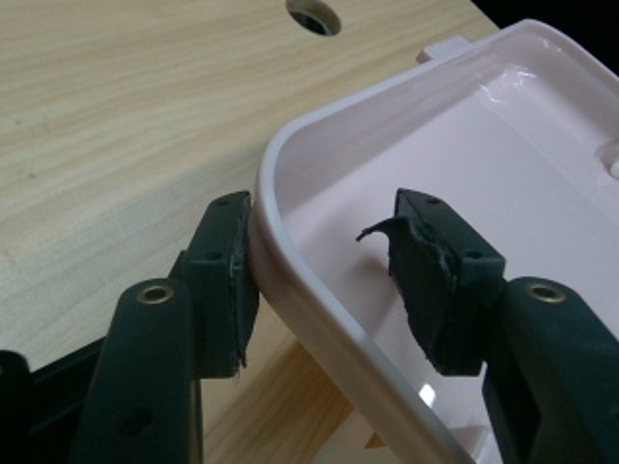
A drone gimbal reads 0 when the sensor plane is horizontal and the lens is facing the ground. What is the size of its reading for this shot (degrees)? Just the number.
38
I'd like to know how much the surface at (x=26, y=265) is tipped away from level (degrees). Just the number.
0
